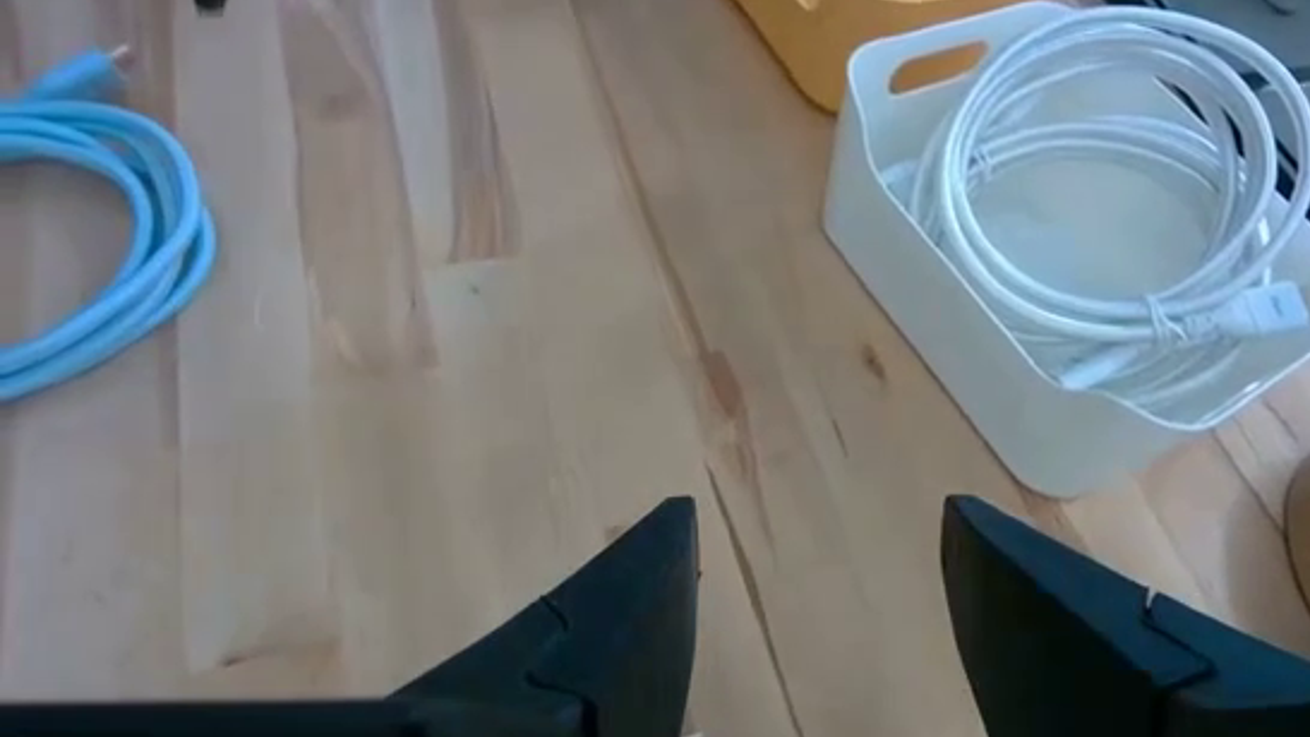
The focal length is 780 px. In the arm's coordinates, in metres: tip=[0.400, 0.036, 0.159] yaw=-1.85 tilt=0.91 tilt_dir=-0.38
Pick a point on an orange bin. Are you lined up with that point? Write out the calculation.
Orange bin: at (819, 15)
Where the gripper would land, going straight down: (734, 734)
Error right in the picture ≈ 0.026 m
Error up in the picture ≈ 0.299 m
Picture right, in the arm's axes = (cos(yaw), sin(yaw)) = (cos(-1.85), sin(-1.85)) = (-0.276, -0.961)
Picture up, in the arm's axes = (-sin(yaw), cos(yaw)) = (0.961, -0.276)
Move = error right · picture right + error up · picture up = 0.026 · (-0.276, -0.961) + 0.299 · (0.961, -0.276) = (0.280, -0.108) m
New position = tip + move = (0.400, 0.036) + (0.280, -0.108) = (0.680, -0.072) m
Length of the move = √(0.280² + (-0.108)²) = 0.300 m
Lined up (within 0.02 m)? 0.300 ≥ 0.02, so no
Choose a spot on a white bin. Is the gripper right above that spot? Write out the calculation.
White bin: at (1068, 438)
Where the gripper would land, going straight down: (734, 734)
Error right in the picture ≈ 0.117 m
Error up in the picture ≈ 0.099 m
Picture right, in the arm's axes = (cos(yaw), sin(yaw)) = (cos(-1.85), sin(-1.85)) = (-0.276, -0.961)
Picture up, in the arm's axes = (-sin(yaw), cos(yaw)) = (0.961, -0.276)
Move = error right · picture right + error up · picture up = 0.117 · (-0.276, -0.961) + 0.099 · (0.961, -0.276) = (0.063, -0.140) m
New position = tip + move = (0.400, 0.036) + (0.063, -0.140) = (0.463, -0.104) m
Length of the move = √(0.063² + (-0.140)²) = 0.154 m
Lined up (within 0.02 m)? 0.154 ≥ 0.02, so no
